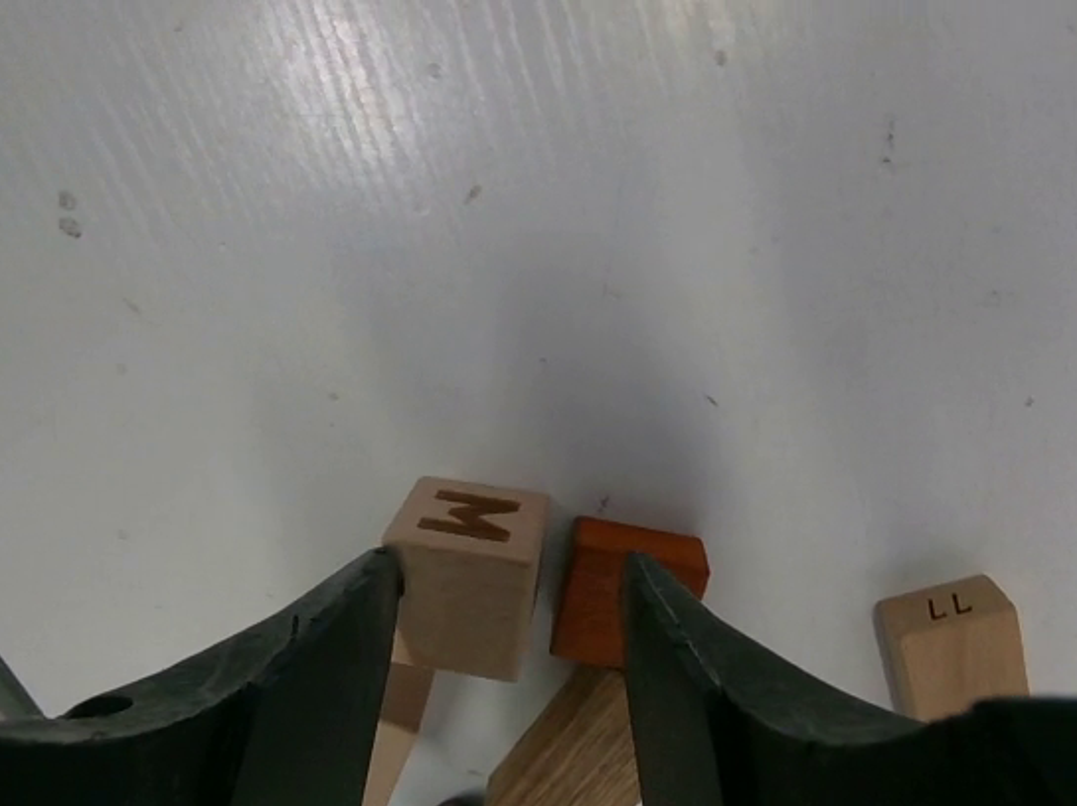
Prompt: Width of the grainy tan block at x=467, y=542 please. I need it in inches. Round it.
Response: 1in

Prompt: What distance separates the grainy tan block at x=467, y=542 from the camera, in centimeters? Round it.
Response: 15cm

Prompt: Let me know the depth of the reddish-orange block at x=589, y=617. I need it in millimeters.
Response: 170mm

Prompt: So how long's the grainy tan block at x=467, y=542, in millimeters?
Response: 39mm

